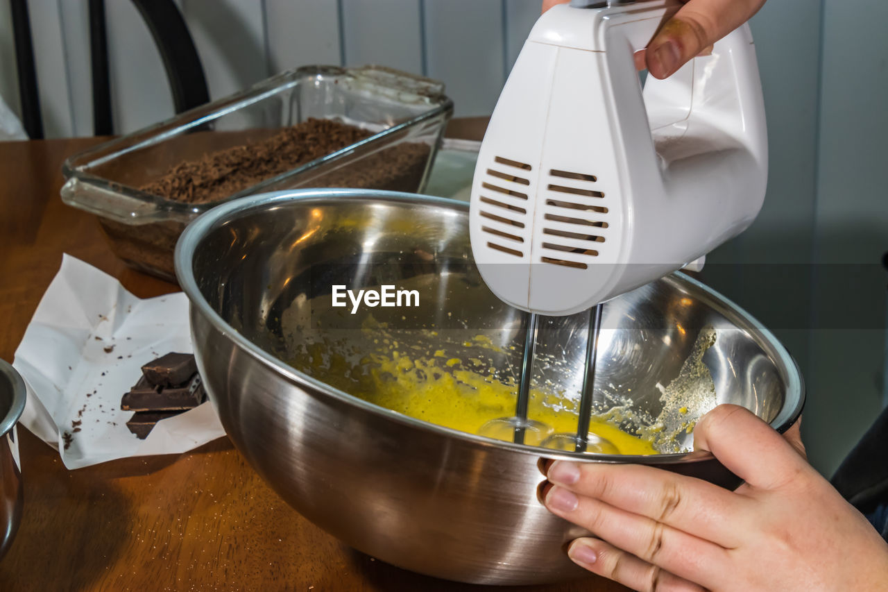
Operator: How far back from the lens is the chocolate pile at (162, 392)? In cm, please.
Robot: approximately 58.8 cm
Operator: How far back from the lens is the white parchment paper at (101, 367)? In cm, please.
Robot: approximately 63.3 cm
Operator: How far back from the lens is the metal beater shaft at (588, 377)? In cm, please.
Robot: approximately 54.4 cm
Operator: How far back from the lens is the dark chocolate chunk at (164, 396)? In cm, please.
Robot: approximately 58.7 cm
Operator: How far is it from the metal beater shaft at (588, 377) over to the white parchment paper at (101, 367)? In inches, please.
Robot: approximately 10.2 in
